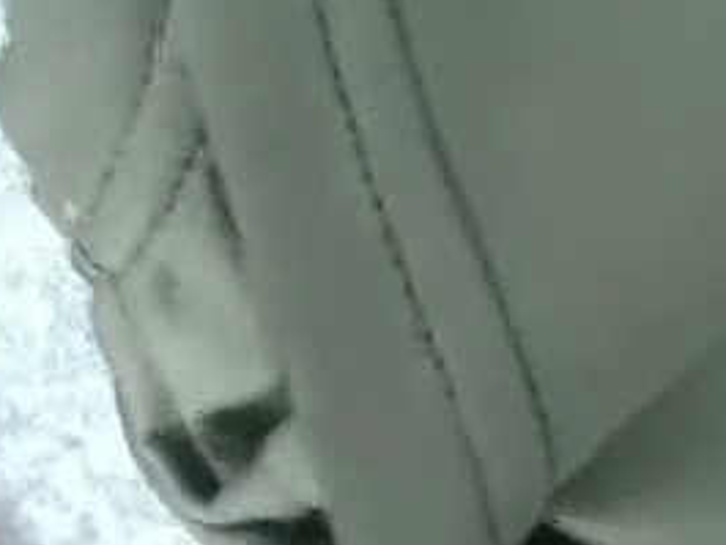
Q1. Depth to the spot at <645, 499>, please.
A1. I'd say 15.1 cm.

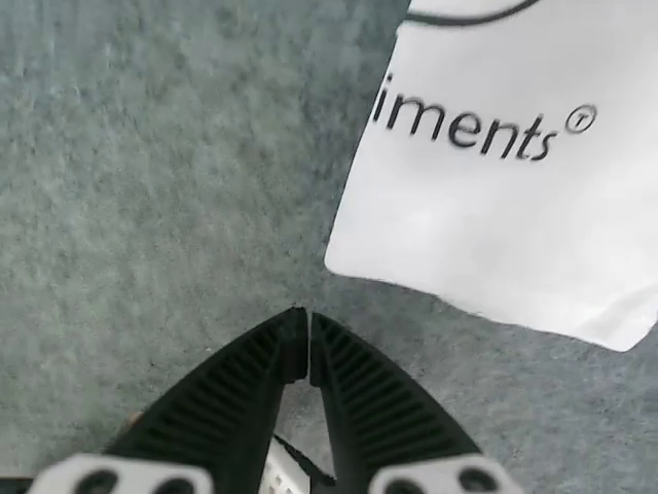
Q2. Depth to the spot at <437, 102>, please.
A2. I'd say 16.2 cm.

